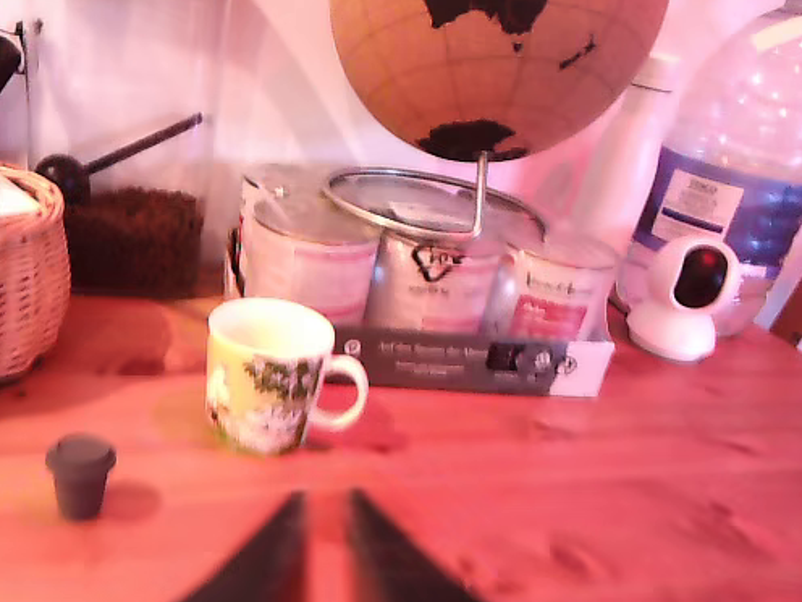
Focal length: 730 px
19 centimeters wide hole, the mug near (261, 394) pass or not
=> yes
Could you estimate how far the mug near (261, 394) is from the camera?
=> It's 17.7 inches away.
